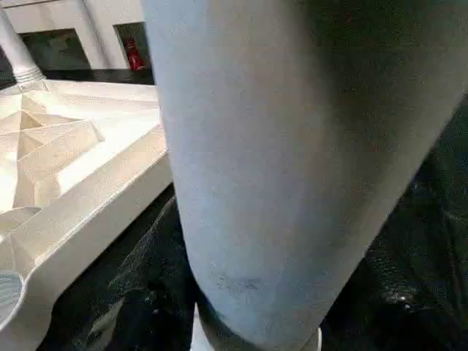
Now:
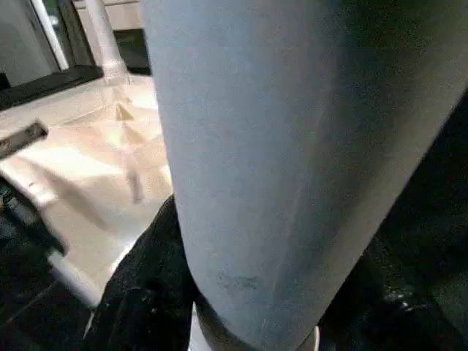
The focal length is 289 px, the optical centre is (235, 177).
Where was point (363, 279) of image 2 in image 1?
on the gripper
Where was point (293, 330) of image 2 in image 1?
on the gripper
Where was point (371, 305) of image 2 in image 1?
on the gripper
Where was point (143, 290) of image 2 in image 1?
on the gripper
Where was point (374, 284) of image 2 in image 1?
on the gripper
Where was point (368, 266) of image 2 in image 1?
on the gripper
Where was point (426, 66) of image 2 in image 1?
on the gripper
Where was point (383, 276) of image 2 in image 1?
on the gripper
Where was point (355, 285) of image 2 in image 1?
on the gripper
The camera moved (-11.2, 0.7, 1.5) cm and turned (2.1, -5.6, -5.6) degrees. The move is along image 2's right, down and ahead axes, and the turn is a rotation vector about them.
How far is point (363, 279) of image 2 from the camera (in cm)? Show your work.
Same point in image 1: it moves with the camera, so can't triangulate
Depth by eye ≈ 7.4 cm
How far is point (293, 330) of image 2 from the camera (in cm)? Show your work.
Same point in image 1: it moves with the camera, so can't triangulate
Depth by eye ≈ 7.8 cm
